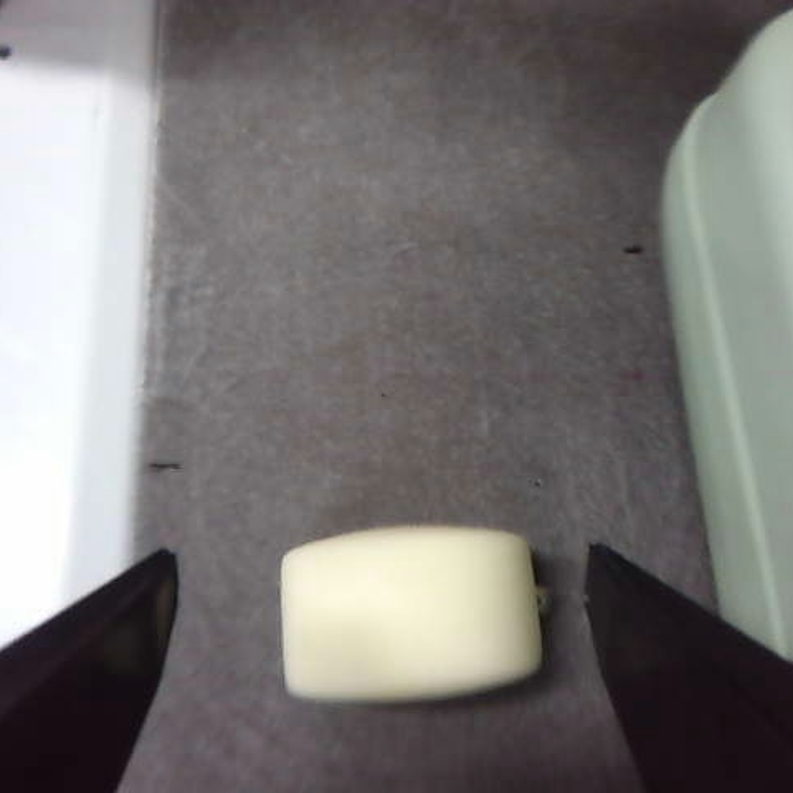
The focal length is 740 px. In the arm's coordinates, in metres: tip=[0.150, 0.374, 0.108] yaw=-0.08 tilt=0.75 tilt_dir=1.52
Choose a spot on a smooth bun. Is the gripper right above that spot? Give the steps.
Smooth bun: at (410, 613)
Where the gripper would land: (389, 601)
Gap right in the image ≈ 0.005 m
Gap up in the image ≈ -0.003 m
Image right, in the arm's axes = (cos(yaw), sin(yaw)) = (cos(-0.08), sin(-0.08)) = (0.997, -0.080)
Image up, in the arm's axes = (-sin(yaw), cos(yaw)) = (0.080, 0.997)
Move = gap right × image right + gap up × image up = 0.005 × (0.997, -0.080) + (-0.003) × (0.080, 0.997) = (0.005, -0.003) m
New position = tip + move = (0.150, 0.374) + (0.005, -0.003) = (0.155, 0.371) m
Length of the move = √(0.005² + (-0.003)²) = 0.006 m
Lined up (within 0.02 m)? 0.006 < 0.02, so yes
